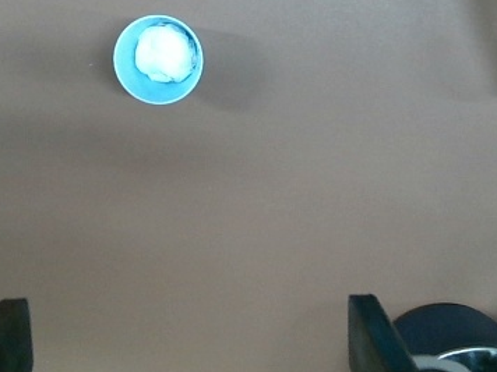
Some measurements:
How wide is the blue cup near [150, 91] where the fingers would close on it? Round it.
3 in
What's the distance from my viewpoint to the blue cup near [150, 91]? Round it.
20 in
